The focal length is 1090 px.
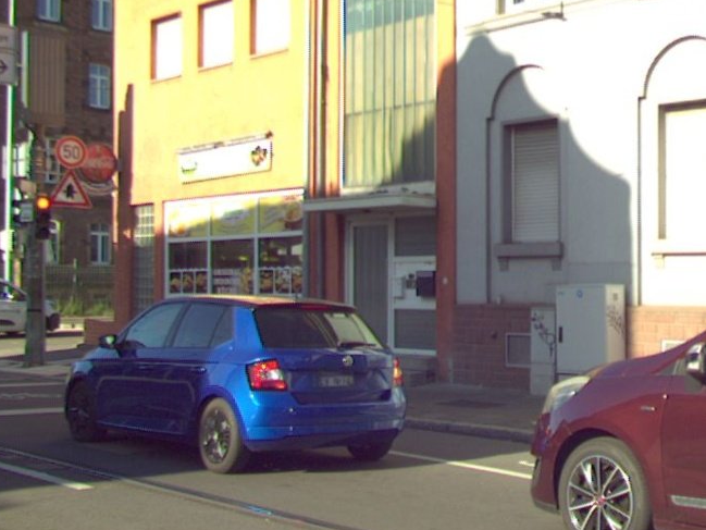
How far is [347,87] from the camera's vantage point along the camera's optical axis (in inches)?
684

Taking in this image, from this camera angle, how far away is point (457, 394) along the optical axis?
14.0m

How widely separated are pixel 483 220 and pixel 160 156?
8.71 metres

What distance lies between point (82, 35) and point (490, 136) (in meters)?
44.4

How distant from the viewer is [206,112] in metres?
20.4

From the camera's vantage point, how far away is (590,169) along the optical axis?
533 inches

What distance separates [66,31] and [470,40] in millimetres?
43590

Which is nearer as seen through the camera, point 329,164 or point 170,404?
point 170,404

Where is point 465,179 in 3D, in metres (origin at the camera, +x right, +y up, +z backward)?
(1.60, 1.18, -15.31)

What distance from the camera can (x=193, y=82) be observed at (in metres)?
20.8

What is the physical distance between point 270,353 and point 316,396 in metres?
0.51

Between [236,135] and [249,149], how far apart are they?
0.46 m

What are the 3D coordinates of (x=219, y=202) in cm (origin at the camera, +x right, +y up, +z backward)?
(-233, 109, -2020)

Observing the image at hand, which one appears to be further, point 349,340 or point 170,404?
point 170,404

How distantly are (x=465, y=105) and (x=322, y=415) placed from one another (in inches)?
298

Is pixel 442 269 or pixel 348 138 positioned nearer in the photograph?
pixel 442 269

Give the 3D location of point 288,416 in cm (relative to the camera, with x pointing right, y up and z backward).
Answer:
(-47, -113, -853)

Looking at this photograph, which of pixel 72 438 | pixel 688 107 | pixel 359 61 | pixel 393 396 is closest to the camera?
pixel 393 396

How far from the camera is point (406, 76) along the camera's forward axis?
16390 mm

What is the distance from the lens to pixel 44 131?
179ft

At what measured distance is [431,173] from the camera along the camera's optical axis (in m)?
15.9

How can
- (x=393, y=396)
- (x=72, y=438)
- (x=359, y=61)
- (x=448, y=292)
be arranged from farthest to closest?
(x=359, y=61) > (x=448, y=292) > (x=72, y=438) > (x=393, y=396)

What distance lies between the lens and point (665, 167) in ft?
42.3
